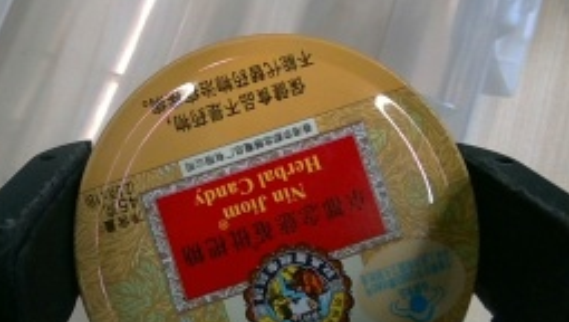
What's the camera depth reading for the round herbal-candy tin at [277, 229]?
approx. 81 millimeters
